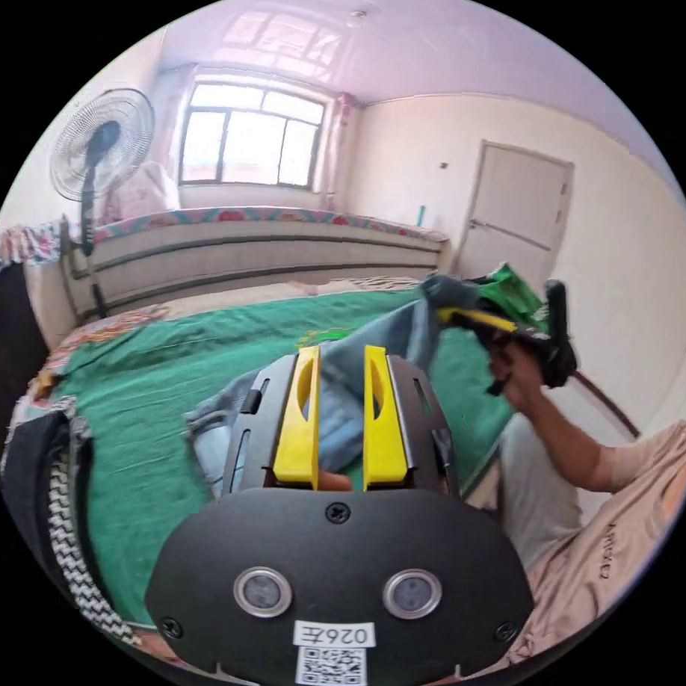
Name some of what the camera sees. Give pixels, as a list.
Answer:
- green cover (148,405)

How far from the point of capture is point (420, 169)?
7.538ft

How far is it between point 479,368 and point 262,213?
4.779 ft

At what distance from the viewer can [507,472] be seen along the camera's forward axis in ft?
1.06

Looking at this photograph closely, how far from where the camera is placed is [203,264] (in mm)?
1112

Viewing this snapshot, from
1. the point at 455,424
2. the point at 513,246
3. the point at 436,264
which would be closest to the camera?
the point at 455,424

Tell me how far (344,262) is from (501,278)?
1.28 metres

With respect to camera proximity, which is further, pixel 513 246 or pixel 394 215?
pixel 394 215

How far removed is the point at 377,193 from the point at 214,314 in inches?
133.04

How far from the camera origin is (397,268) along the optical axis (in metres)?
2.18

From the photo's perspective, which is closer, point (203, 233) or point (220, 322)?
point (220, 322)

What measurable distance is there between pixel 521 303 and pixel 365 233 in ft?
4.65

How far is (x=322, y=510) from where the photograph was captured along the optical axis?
0.147ft

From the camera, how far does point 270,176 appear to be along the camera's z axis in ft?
8.59

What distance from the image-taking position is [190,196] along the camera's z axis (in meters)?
2.00

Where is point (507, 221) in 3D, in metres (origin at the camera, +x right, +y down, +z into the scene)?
(1.924, -1.454, 1.790)

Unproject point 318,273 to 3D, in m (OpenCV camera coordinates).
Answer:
(-0.196, -0.561, 1.650)

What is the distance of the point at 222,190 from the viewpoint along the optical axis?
2.25 m
